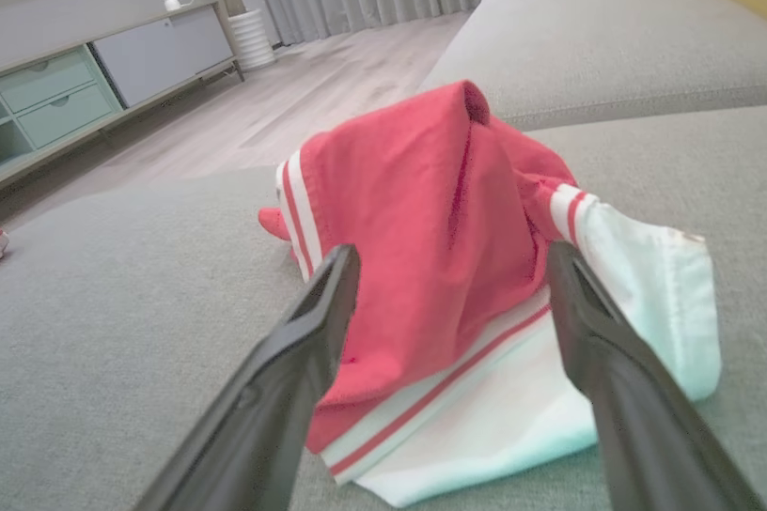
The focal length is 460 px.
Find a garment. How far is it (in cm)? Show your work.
Pixel: (427, 186)
Edges: (422, 94), (545, 461)
Size in the image = sqrt((545 - 422)^2 + (461 - 94)^2) = 387 px
Real size: about 14.3 cm
Distance from the camera = focal length * real size / size in the image = 460 * 14.3 / 387 = 17.0 cm
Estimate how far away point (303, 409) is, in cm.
7.6
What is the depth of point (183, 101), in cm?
286.8
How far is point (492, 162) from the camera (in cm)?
18.2
